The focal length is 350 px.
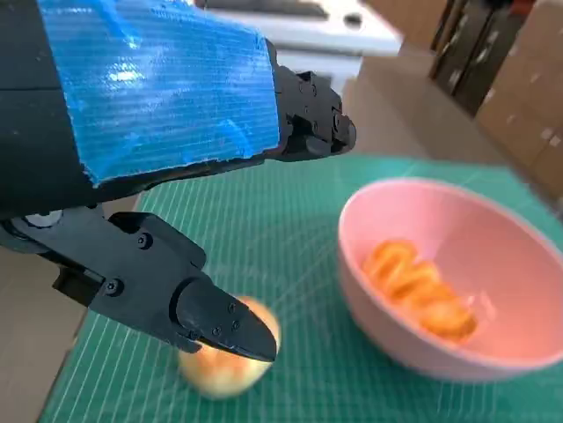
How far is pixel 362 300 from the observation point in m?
0.247

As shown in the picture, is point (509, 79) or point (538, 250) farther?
point (509, 79)

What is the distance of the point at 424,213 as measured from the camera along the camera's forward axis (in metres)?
0.364

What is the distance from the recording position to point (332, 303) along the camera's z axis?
13.36 inches

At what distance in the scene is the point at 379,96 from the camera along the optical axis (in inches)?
106.46

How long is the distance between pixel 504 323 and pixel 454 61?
10.176 feet

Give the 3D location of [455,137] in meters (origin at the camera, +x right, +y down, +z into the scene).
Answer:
(1.175, -0.515, 2.304)

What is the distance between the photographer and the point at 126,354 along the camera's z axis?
0.274 metres

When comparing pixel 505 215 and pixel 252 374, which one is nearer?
pixel 252 374

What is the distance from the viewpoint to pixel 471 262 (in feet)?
1.135

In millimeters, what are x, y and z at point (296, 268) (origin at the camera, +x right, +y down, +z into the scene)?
(17, 58, 367)

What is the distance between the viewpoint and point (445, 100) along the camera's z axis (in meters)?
2.807

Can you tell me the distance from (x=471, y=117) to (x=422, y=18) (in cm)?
129.7

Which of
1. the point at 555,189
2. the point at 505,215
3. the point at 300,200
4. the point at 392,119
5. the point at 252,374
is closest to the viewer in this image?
the point at 252,374

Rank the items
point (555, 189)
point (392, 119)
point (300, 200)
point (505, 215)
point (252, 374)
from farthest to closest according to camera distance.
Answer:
1. point (392, 119)
2. point (555, 189)
3. point (300, 200)
4. point (505, 215)
5. point (252, 374)

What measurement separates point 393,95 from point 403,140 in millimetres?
767

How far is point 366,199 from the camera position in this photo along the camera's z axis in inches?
13.14

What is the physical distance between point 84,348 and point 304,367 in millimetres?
179

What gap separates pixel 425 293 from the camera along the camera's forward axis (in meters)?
0.293

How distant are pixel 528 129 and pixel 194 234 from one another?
225.2cm

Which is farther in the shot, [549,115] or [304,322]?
[549,115]

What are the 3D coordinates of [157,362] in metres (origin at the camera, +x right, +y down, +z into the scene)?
(-0.098, 0.118, 0.273)

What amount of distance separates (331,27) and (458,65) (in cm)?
217.6
